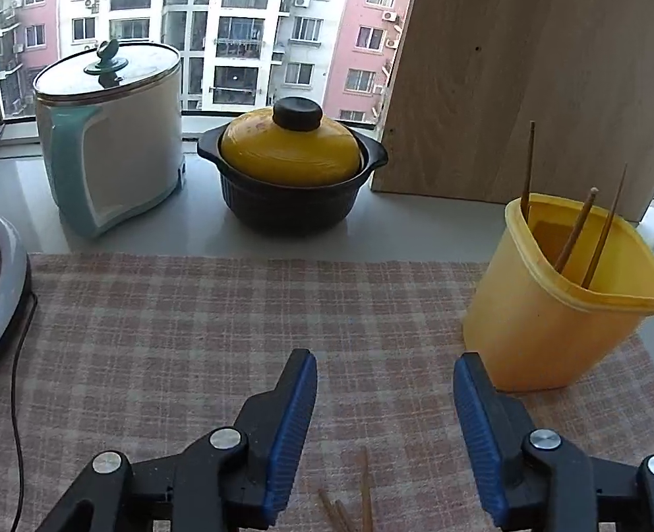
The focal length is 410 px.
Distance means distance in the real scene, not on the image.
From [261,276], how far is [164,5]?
39.5cm

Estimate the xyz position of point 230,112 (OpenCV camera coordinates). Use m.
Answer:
(-0.147, -0.222, 0.557)

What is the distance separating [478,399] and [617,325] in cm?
22.9

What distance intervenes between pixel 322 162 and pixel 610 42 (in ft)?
1.44

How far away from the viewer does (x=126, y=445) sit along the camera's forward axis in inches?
9.75

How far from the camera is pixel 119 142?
33.6 centimetres

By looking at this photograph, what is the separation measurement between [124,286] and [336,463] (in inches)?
9.52

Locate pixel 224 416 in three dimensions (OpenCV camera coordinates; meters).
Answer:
(-0.078, 0.110, 0.280)

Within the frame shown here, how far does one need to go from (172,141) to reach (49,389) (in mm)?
278

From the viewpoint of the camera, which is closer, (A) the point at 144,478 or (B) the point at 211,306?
(A) the point at 144,478

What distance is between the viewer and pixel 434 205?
51.9 cm

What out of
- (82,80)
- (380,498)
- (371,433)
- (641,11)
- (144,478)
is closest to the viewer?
(144,478)

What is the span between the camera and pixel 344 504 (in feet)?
0.80

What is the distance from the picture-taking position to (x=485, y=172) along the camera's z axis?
516mm

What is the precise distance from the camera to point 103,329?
0.31 meters

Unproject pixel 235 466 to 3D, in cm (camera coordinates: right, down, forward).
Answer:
(-2.0, 4.1, 7.5)

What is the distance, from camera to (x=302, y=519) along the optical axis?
23.3 cm

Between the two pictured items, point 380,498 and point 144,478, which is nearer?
point 144,478

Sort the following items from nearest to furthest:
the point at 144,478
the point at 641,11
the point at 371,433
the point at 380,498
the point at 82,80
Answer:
1. the point at 144,478
2. the point at 380,498
3. the point at 371,433
4. the point at 82,80
5. the point at 641,11

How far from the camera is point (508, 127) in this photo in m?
0.47

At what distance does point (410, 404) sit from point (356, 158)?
0.25 m

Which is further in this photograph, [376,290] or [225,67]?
[225,67]

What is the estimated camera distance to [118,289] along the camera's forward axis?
0.34 meters
